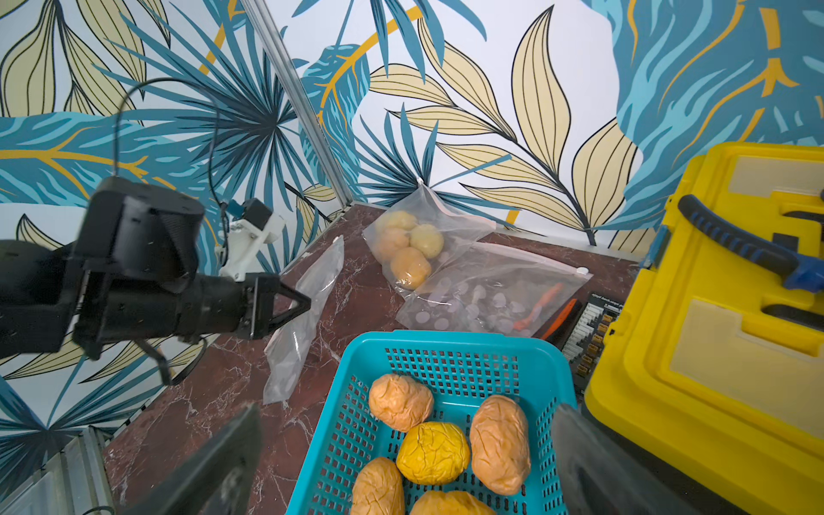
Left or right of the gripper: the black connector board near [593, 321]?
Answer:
right
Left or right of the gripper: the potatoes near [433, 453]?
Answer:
right
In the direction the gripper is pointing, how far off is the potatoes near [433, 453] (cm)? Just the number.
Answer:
13.3
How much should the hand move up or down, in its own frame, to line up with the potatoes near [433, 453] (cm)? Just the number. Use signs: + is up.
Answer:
-24.1
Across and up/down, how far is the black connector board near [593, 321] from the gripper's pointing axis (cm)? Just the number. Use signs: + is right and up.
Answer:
[26.4, -17.4]
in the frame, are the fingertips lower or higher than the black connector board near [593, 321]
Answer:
lower
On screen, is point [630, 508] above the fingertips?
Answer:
no
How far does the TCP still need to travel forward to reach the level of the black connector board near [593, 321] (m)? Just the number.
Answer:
0.266
